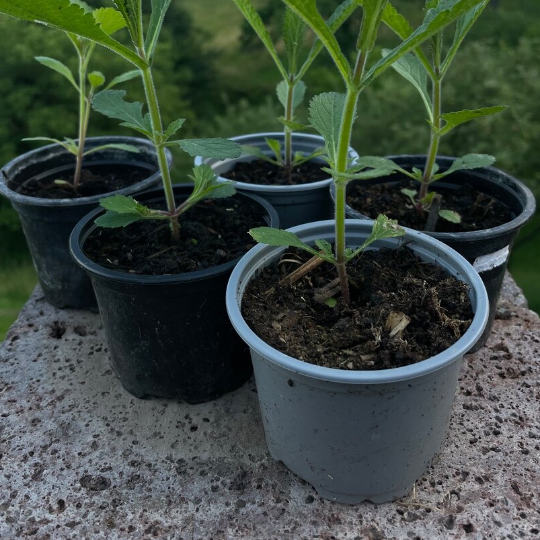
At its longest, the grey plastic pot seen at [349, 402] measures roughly 129 mm.
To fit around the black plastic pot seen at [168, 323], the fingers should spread 120 mm.
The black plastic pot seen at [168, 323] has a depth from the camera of 397 mm.
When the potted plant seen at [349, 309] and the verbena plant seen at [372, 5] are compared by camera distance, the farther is the potted plant.
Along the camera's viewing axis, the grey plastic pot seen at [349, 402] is 327 mm out.
